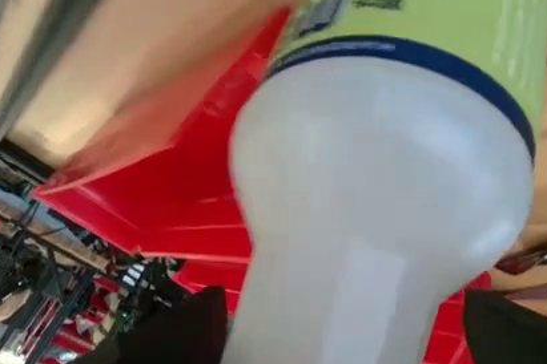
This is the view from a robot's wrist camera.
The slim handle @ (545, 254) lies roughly 0.254 metres from the fingertips.
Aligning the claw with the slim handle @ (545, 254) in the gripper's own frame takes 0.158 metres to the right and 0.068 metres down.
